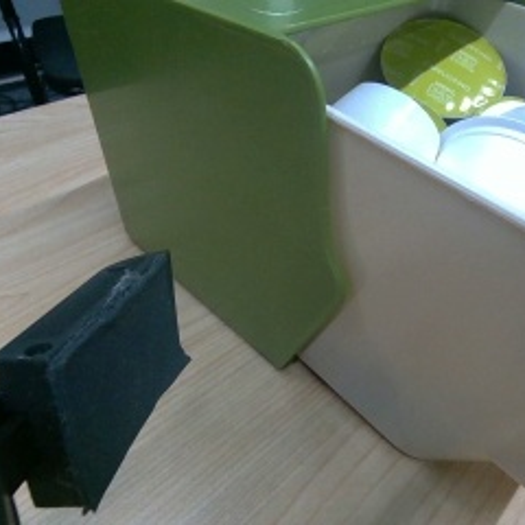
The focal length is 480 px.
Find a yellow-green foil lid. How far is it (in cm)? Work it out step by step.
Pixel: (442, 64)
Edge pixels: (395, 33), (498, 100)
Size in the image = √((498 − 395)² + (100 − 33)²) = 123 px
Actual size ≈ 5.1 cm
Depth = focal length × actual size ÷ size in the image = 480 × 5.1 ÷ 123 = 19.9 cm
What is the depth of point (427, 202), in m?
0.092
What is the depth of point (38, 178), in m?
0.285
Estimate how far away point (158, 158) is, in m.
0.176
